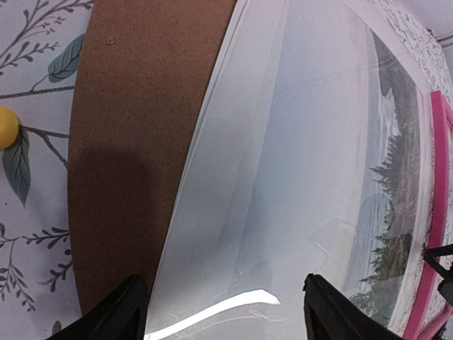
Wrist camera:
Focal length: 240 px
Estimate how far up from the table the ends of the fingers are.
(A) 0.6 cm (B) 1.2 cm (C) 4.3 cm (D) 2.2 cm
(D)
